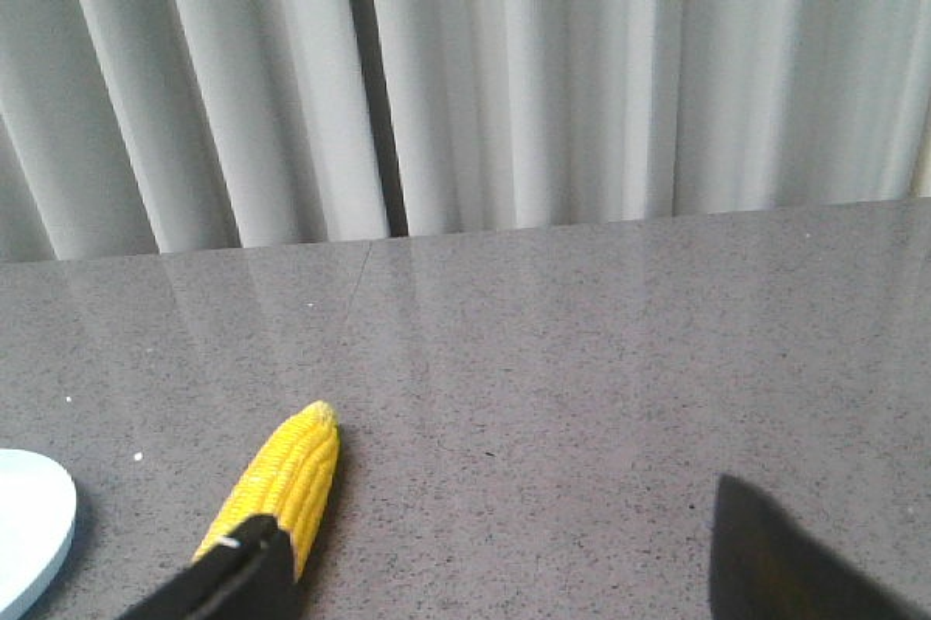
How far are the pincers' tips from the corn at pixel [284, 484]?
My estimate: 308 millimetres.
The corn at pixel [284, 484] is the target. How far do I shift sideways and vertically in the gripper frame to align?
It's 113 millimetres to the left and 134 millimetres down in the gripper's frame.
